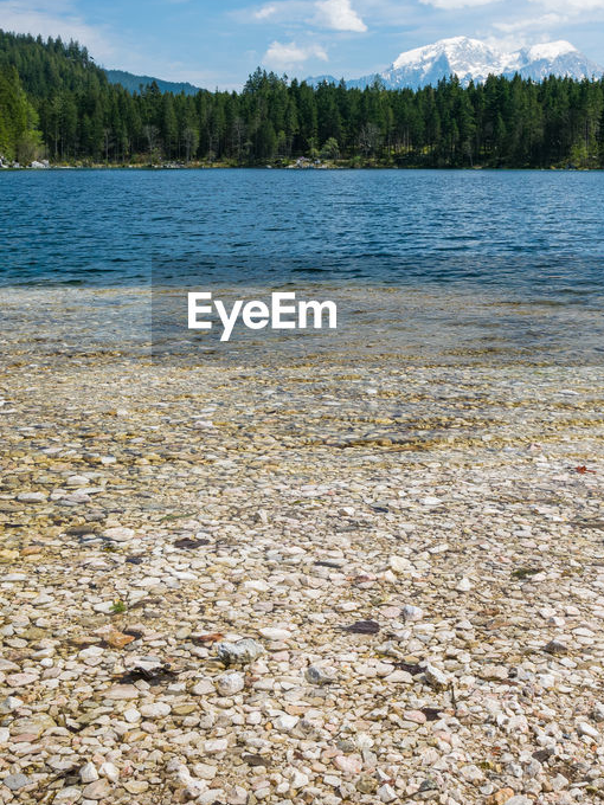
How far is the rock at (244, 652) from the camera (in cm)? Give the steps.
Edges: (217, 655), (264, 648)
True size ≈ 34.4 cm
Size in pixels = √((264 − 217)² + (655 − 648)²) = 48 px
Focal length ≈ 800 px
Distance from the camera = focal length × true size ÷ size in pixels = 800 × 34.4 ÷ 48 = 573.3 cm
